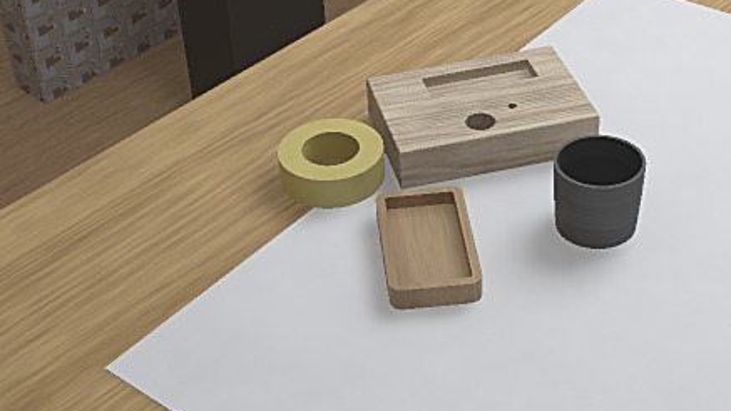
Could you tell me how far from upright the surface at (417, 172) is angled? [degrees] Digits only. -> 0
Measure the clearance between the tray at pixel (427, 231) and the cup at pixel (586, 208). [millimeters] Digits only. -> 44
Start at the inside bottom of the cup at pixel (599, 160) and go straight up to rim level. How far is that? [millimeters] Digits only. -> 38
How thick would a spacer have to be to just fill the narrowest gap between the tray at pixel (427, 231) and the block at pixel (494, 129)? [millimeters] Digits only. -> 17
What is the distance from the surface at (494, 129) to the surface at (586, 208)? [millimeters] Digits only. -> 84
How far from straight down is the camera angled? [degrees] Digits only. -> 52
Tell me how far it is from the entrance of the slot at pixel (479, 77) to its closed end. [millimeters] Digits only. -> 7
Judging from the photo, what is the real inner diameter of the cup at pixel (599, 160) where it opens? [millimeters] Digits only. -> 42
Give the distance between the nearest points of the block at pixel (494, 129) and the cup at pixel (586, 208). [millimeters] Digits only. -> 36
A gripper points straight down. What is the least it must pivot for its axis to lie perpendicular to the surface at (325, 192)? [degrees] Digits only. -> 90
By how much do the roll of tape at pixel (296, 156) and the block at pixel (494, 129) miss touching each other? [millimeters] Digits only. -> 4
